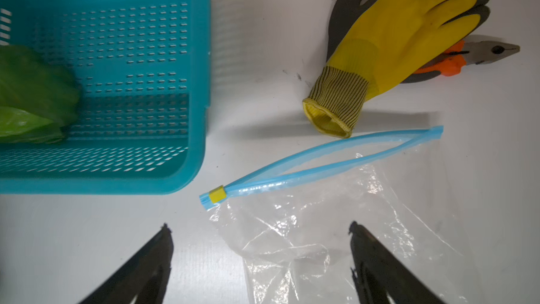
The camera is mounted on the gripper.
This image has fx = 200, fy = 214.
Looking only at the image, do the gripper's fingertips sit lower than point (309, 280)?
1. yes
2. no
2

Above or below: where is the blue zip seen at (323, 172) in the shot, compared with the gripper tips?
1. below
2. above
2

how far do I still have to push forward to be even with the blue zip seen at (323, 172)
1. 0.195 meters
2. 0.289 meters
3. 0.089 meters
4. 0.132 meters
4

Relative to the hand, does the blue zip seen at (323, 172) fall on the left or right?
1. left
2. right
2

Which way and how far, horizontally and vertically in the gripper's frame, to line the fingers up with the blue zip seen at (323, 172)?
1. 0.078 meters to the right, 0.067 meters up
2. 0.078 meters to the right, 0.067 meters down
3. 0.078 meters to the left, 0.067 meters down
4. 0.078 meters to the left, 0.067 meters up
2

